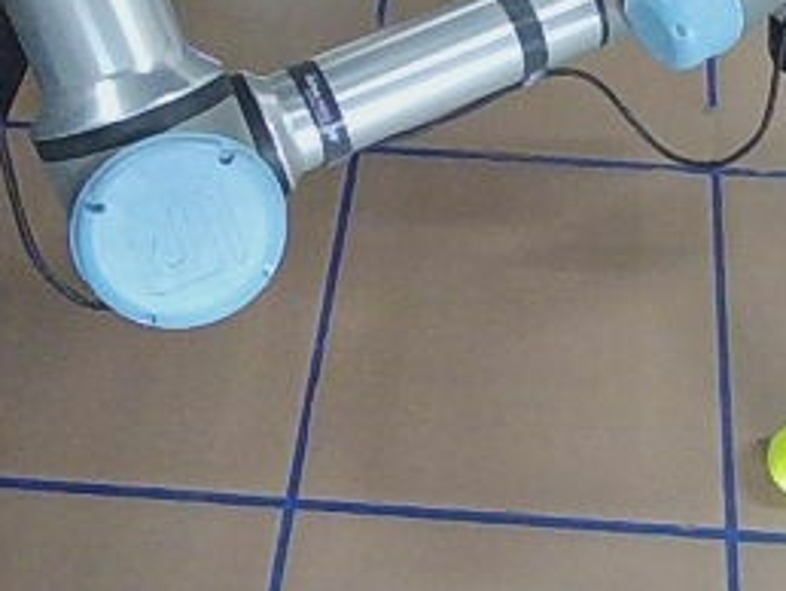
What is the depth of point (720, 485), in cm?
103.4
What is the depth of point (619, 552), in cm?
99.8
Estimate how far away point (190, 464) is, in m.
1.044
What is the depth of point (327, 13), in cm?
136.9
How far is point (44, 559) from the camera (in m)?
0.994
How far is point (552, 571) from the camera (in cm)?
98.7
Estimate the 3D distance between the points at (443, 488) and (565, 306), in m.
0.224
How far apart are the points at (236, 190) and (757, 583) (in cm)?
61.8
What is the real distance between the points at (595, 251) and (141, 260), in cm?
63.5
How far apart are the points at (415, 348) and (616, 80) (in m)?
0.409
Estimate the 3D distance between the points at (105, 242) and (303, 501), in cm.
49.4
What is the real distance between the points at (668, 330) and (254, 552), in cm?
44.6
